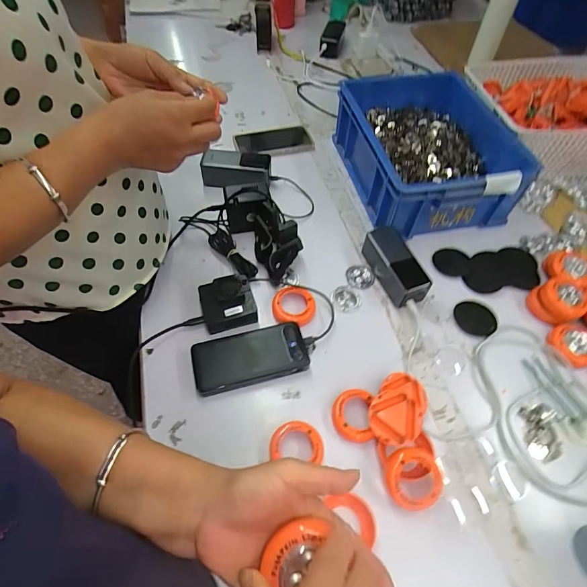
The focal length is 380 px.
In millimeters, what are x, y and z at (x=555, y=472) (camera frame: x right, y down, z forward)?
(330, 226, 474)

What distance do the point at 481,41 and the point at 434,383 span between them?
1.148 m

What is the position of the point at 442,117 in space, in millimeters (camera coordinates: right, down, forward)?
(336, -398, 849)

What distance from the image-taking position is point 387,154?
2.362 feet

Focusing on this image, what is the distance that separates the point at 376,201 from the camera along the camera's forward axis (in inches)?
28.18

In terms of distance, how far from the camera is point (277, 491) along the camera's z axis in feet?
0.861

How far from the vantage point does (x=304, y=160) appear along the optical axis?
0.815 metres

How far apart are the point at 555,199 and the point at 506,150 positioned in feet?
0.554

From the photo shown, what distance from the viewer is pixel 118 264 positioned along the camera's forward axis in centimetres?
50.8

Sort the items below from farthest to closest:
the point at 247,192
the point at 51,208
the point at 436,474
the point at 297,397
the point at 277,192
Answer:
the point at 277,192 → the point at 247,192 → the point at 297,397 → the point at 436,474 → the point at 51,208

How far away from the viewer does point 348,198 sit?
753 millimetres

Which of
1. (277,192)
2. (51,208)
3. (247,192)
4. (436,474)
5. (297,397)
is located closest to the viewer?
(51,208)

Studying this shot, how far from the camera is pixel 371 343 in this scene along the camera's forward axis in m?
0.563

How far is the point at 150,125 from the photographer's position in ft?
1.294

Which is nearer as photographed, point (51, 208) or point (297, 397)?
point (51, 208)

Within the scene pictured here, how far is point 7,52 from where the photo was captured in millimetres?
317

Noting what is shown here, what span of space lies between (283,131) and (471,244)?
1.577 feet

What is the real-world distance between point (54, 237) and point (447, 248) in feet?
2.009

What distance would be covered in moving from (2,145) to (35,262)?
5.39 inches

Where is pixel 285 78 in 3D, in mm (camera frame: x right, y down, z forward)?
(-23, -589, 1031)

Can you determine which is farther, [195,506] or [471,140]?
[471,140]

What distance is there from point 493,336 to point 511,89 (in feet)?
2.177
